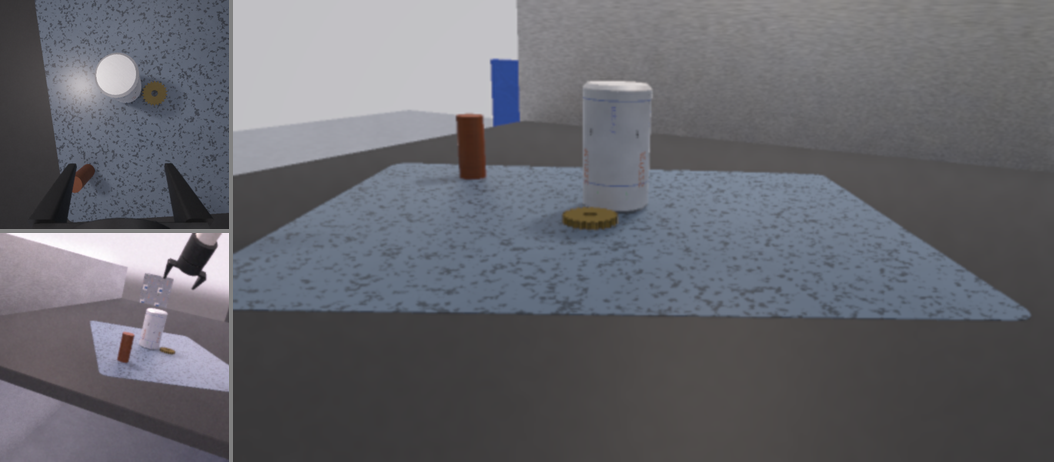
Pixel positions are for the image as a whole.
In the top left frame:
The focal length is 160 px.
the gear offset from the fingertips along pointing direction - 8.5 in
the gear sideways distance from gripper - 3.0 in to the right
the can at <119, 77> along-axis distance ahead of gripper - 5.2 in
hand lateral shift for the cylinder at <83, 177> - 2.8 in to the left
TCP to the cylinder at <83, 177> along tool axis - 3.6 in
